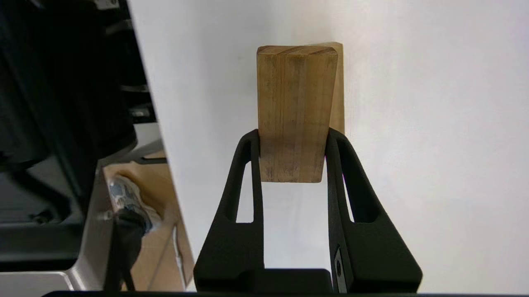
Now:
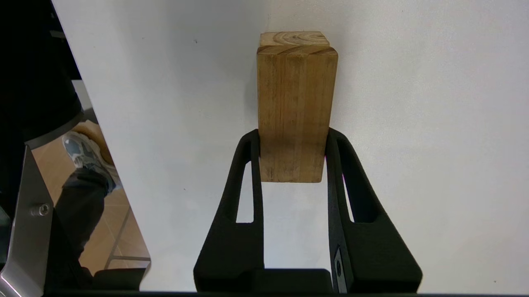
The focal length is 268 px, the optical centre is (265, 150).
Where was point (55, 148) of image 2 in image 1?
hidden
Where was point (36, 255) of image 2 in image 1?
[99, 256]
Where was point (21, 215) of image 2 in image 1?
[92, 218]
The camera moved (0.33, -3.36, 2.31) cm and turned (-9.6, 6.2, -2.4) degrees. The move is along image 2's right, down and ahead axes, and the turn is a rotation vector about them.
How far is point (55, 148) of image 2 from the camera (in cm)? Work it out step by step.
In image 1: hidden, so can't triangulate
Depth by eye ≈ 105.0 cm
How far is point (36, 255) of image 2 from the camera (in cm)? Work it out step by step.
In image 1: (99, 256)
Lens distortion: small
Without the rotation = (99, 256) rotated by (9.6, -6.2, 2.4) degrees = (62, 205)
Shift in y = 205 - 255 = -50 px
Pixels from centre = 205 - 150 = 55 px
Depth = (focal length × move down - pixels from centre × move ahead) / shift = (268 × (-3.36) - 55 × 2.31) / (-50) = (-900.48 - 127.05) / (-50) = -1027.53 / (-50) = 20.6 cm
